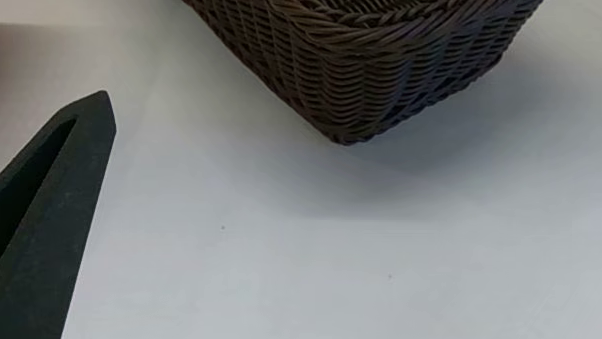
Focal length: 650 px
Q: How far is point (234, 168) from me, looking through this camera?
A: 33.6 cm
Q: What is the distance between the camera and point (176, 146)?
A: 34.7 cm
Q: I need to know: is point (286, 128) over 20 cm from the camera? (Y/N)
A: Y
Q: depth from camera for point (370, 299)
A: 28.2 cm
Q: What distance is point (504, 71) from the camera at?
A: 40.1 cm
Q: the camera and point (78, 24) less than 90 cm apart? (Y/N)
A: Y
